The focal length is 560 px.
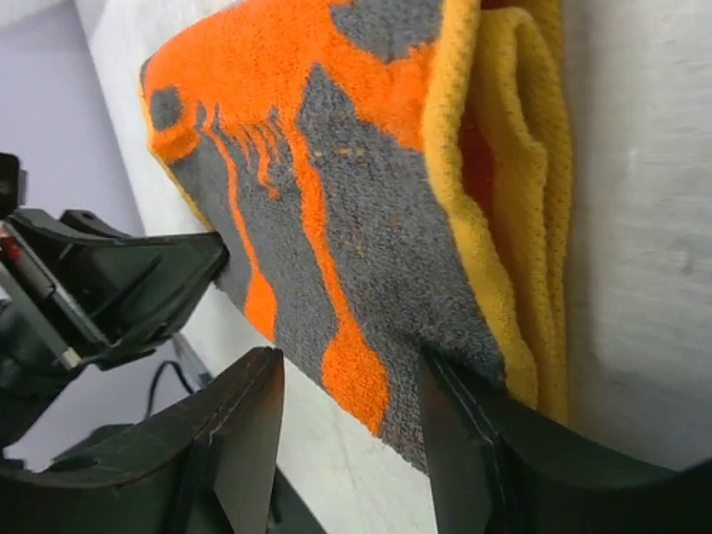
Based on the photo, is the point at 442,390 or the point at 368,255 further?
the point at 368,255

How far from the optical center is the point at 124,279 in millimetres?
308

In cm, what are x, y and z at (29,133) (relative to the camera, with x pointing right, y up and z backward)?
(-39.1, 16.0, -66.7)

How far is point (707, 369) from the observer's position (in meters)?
0.086

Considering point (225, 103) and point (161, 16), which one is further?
point (161, 16)

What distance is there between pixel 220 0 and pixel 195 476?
204 millimetres

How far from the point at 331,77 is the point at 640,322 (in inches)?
3.40

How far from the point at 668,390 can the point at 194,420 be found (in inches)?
3.09

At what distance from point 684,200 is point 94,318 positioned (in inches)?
11.61

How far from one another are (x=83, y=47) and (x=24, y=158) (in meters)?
0.151

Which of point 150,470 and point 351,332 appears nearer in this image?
point 150,470

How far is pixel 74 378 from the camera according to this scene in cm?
34.3

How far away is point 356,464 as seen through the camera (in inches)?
9.76

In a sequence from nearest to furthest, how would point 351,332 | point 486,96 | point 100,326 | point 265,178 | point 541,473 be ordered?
point 541,473
point 486,96
point 351,332
point 265,178
point 100,326

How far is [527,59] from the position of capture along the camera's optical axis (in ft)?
0.298

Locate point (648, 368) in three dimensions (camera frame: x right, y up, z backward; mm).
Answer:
(50, -17, -95)

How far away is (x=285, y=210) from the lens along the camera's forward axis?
18.9cm

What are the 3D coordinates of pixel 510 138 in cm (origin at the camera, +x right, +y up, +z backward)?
(2.6, 2.1, -9.5)

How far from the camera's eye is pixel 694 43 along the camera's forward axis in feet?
0.242

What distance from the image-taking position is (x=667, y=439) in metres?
0.096

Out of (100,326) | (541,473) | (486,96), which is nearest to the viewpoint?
(541,473)

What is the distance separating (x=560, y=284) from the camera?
10.4 centimetres

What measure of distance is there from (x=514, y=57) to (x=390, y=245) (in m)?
0.055
